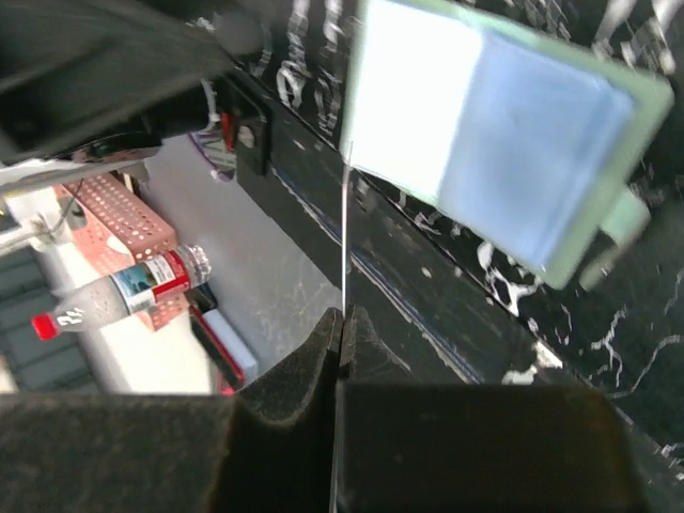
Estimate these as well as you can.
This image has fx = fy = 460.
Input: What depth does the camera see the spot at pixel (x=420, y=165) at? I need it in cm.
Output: around 25.7 centimeters
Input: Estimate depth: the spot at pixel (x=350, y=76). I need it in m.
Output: around 0.292 meters
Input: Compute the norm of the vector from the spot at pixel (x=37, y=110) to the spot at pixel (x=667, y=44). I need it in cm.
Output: around 22.0 centimeters
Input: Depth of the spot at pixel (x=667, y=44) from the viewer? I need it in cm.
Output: around 15.6 centimeters
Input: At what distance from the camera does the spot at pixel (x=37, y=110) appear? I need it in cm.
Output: around 16.4 centimeters
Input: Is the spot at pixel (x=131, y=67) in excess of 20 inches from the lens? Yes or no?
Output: no
